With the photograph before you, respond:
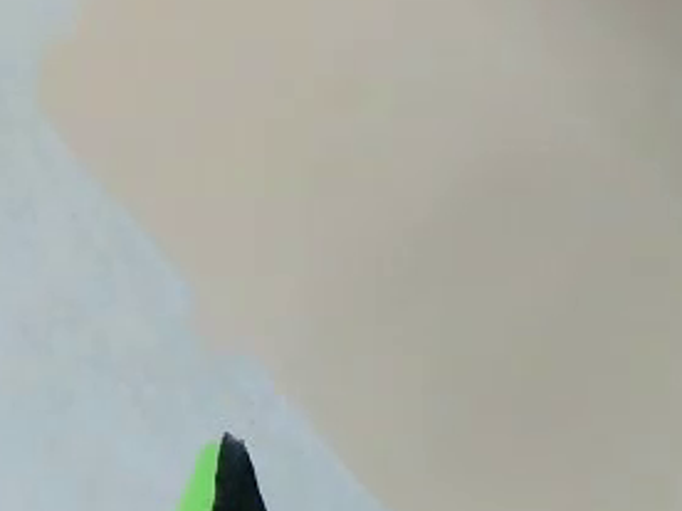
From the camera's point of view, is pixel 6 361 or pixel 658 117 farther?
pixel 6 361

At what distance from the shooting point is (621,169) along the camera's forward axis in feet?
1.540

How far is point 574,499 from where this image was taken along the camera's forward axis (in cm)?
52.5

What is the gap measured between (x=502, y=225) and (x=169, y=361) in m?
1.276

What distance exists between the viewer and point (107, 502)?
183.7cm

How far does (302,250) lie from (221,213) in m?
0.060

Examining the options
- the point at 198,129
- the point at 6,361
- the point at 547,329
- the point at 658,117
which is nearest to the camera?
the point at 658,117

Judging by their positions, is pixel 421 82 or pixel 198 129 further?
pixel 198 129

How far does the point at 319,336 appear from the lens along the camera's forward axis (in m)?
0.563

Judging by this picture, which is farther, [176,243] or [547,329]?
[176,243]

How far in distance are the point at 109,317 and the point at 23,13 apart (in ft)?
2.023

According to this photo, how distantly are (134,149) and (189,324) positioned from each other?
3.587 ft

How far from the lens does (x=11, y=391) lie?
6.143ft

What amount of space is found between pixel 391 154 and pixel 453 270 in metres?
0.077

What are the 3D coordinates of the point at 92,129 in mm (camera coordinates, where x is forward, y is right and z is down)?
(593, -171, -83)

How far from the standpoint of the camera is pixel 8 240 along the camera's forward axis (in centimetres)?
177.6

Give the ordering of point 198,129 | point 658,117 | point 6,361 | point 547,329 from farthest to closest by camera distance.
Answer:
point 6,361 > point 198,129 > point 547,329 > point 658,117

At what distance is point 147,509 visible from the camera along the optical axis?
1799 mm

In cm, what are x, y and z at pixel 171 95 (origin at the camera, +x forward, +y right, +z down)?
(56.3, -11.0, -10.1)

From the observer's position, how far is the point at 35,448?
1.883 metres

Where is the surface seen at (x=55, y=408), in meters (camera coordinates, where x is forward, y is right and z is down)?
(1.829, -0.608, 0.331)

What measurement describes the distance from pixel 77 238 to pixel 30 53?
0.372m

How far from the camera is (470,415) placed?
0.537 metres
